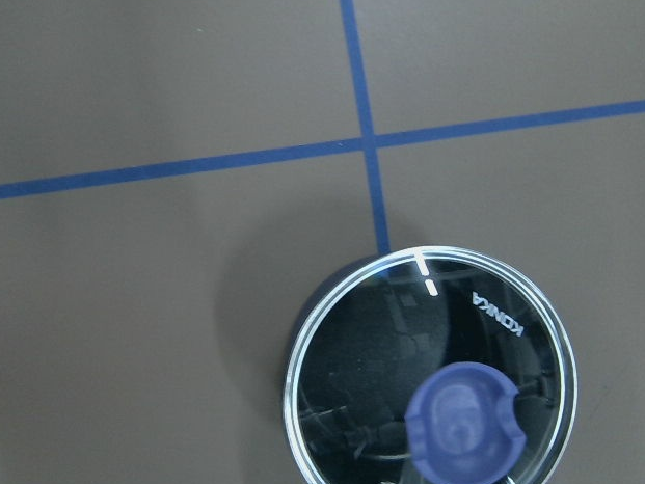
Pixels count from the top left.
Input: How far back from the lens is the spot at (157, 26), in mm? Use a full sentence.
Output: The spot at (157, 26) lies at roughly 345 mm from the camera.
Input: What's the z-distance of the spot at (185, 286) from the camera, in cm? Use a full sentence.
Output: The z-distance from the camera to the spot at (185, 286) is 35.0 cm.
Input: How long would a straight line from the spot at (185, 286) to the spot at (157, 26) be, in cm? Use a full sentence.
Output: The segment joining the spot at (185, 286) and the spot at (157, 26) has a length of 18.8 cm.
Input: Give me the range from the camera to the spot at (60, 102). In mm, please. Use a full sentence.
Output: The spot at (60, 102) appears at a camera distance of 339 mm.
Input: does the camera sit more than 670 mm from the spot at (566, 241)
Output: no
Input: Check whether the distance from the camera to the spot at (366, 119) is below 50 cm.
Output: yes
